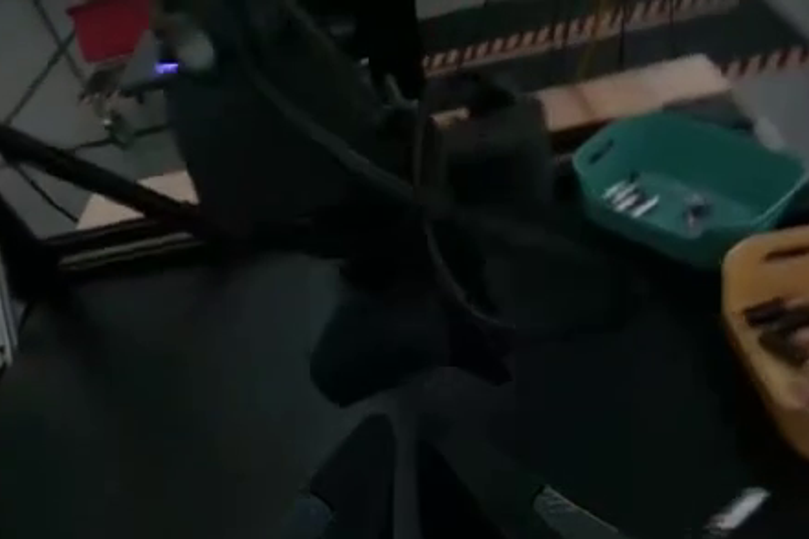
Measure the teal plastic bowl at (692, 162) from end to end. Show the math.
Actual size ≈ 16.2 cm
Edge pixels: (585, 143), (774, 224)
Size in the image = √((774 - 585)² + (224 - 143)²) = 206 px
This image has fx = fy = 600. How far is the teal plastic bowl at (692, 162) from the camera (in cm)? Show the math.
Distance = focal length · actual size / size in the image = 600 · 16.2 / 206 = 47.2 cm
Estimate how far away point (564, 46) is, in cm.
236.0
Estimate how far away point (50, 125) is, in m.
2.942
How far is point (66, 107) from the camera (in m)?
3.039
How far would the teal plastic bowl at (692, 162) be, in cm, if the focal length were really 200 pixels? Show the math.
Distance = focal length · actual size / size in the image = 200 · 16.2 / 206 = 15.7 cm
